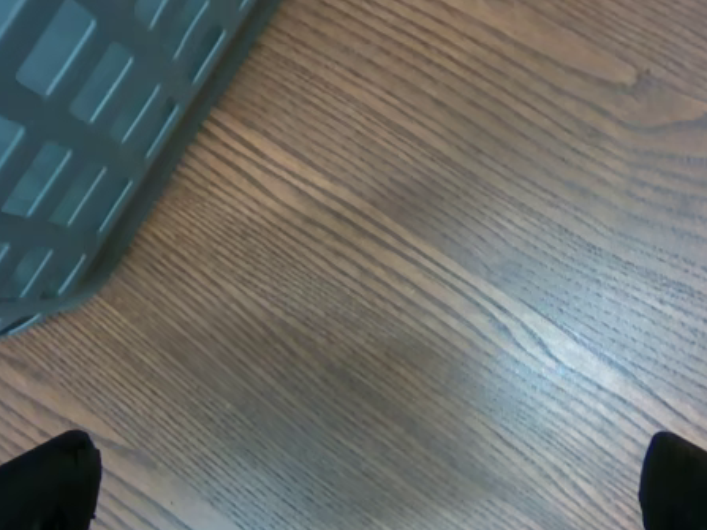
If I'm the end effector, what's the offset to the basket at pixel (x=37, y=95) from my fingertips?
a. right 8.9 centimetres, up 5.6 centimetres, forward 7.7 centimetres
b. right 8.9 centimetres, down 5.6 centimetres, forward 7.7 centimetres
c. left 8.9 centimetres, down 5.6 centimetres, forward 7.7 centimetres
d. left 8.9 centimetres, up 5.6 centimetres, forward 7.7 centimetres
Answer:
d
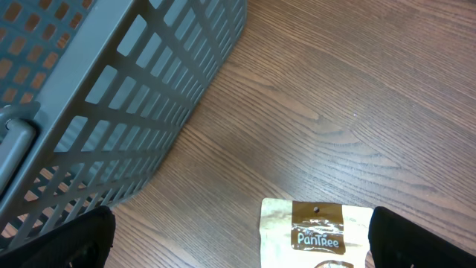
If I'm the end effector, what's the offset to the snack bag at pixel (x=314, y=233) from my fingertips?
a. left 10.8 centimetres, up 20.3 centimetres, forward 17.4 centimetres
b. right 10.8 centimetres, down 20.3 centimetres, forward 17.4 centimetres
c. right 10.8 centimetres, up 20.3 centimetres, forward 17.4 centimetres
d. left 10.8 centimetres, down 20.3 centimetres, forward 17.4 centimetres
Answer:
b
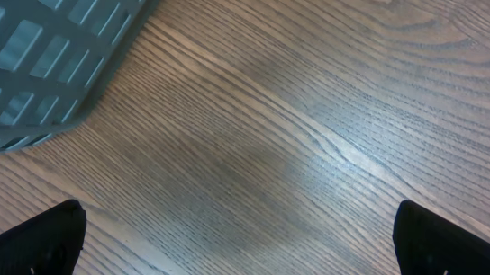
If I'm the end effector, what's the offset to the basket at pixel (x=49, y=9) from my fingertips?
a. left 8.9 centimetres, down 5.6 centimetres, forward 7.7 centimetres
b. left 8.9 centimetres, up 5.6 centimetres, forward 7.7 centimetres
c. right 8.9 centimetres, down 5.6 centimetres, forward 7.7 centimetres
d. right 8.9 centimetres, up 5.6 centimetres, forward 7.7 centimetres
Answer:
b
